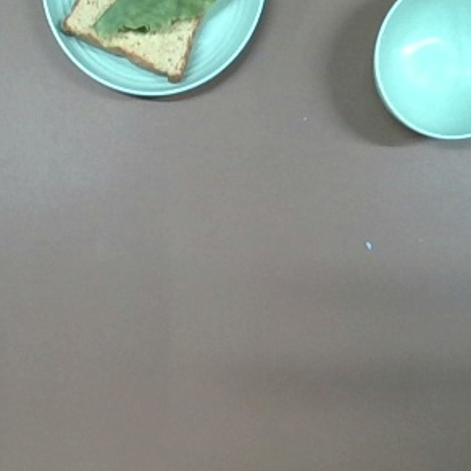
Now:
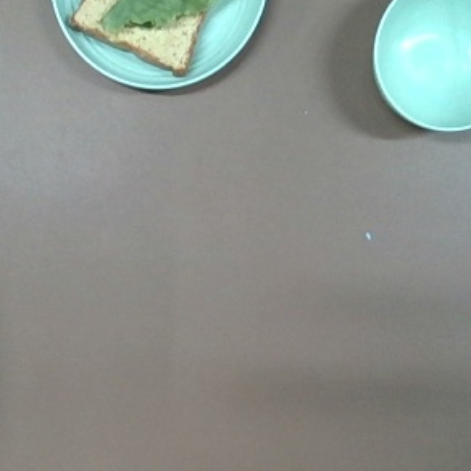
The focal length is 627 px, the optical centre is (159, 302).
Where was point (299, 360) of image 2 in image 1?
[298, 372]
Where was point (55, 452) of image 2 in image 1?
[49, 465]
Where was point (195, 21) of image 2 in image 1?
[191, 26]
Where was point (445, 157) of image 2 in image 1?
[448, 164]
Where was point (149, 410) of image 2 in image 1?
[145, 423]
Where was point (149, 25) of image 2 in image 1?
[143, 29]
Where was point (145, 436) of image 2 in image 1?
[141, 449]
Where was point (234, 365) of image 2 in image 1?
[232, 377]
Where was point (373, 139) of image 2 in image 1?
[373, 146]
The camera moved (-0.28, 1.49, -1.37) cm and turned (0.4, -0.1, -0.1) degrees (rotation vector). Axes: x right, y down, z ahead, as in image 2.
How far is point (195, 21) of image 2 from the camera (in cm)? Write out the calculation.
In image 1: (191, 26)
Lens distortion: small
Without the rotation = (191, 26) rotated by (-0.4, 0.1, 0.1) degrees = (192, 31)
Disparity in y = 31 - 21 = 10 px
Pixels from centre = 31 - 302 = -271 px
Depth = (focal length · move down - pixels from centre · move ahead) / disparity = (627 · 1.49 - (-271) · (-1.37)) / 10 = (934.23 - 371.27) / 10 = 562.96 / 10 = 56.3 cm
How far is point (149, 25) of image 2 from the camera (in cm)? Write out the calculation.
In image 1: (143, 29)
Lens distortion: small
Without the rotation = (143, 29) rotated by (-0.4, 0.1, 0.1) degrees = (145, 34)
Disparity in y = 34 - 25 = 9 px, too small to triangulate
Estimated depth ≈ 56.4 cm
